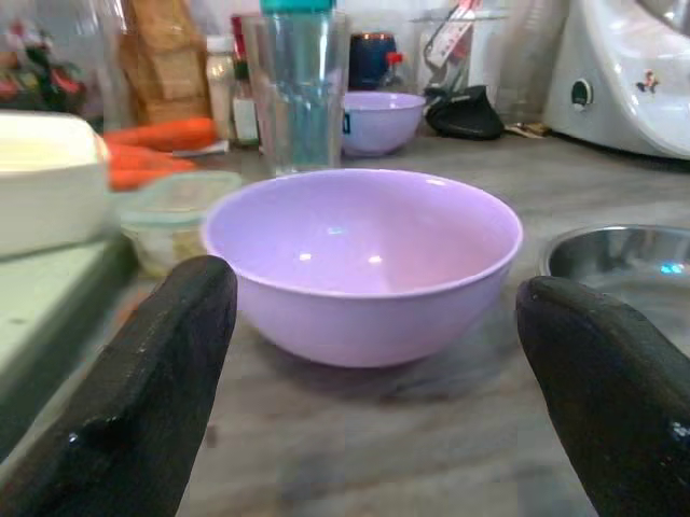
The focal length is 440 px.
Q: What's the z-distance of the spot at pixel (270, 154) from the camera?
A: 36.7 cm
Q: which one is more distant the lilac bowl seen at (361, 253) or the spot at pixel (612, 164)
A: The spot at pixel (612, 164)
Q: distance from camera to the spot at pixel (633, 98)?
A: 46.1 cm
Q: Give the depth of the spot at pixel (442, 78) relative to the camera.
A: 62.9 cm
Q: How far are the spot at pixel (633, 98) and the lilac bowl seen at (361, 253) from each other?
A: 39.4 cm
